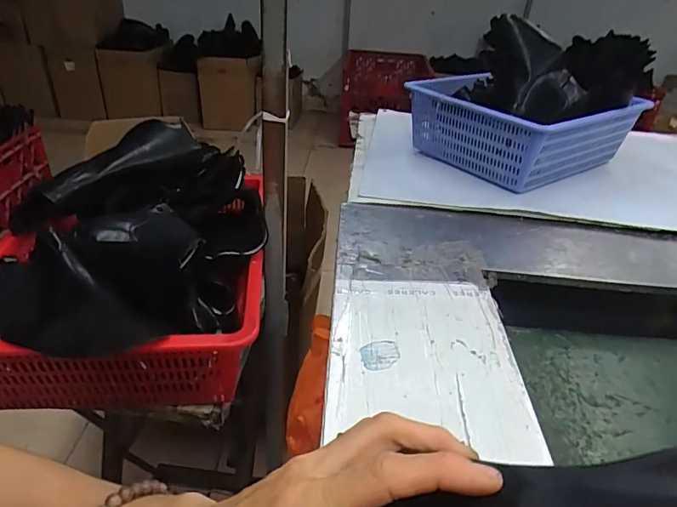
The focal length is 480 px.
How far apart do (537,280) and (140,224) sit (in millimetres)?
612

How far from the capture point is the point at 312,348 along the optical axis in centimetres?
102.8

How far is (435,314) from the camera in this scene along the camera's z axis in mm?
666

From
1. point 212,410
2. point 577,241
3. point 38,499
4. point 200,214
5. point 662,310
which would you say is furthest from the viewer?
point 662,310

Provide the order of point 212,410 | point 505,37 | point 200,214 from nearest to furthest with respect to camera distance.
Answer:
point 212,410
point 200,214
point 505,37

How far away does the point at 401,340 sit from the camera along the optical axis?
2.030ft

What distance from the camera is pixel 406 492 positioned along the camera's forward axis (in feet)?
0.669

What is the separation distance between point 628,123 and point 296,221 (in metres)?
0.979

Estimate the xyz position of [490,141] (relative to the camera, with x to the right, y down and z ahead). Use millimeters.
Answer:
(304, -224, 951)

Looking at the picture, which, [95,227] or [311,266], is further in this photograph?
[311,266]

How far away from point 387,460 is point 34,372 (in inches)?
20.21

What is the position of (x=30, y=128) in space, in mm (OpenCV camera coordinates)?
(-1184, -479, 1824)

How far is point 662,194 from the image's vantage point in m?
1.042

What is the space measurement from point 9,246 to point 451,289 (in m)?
0.629

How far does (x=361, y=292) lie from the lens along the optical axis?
0.708 meters

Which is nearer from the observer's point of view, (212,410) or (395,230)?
(212,410)

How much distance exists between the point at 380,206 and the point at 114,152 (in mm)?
486

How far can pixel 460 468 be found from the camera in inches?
7.94

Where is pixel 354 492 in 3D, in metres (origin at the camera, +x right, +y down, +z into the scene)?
(0.007, 0.105, 0.208)

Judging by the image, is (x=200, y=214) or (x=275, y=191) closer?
(x=275, y=191)

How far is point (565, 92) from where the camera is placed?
3.133 feet

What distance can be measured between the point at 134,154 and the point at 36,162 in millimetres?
1478

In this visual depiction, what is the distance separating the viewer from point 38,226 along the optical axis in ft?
2.298
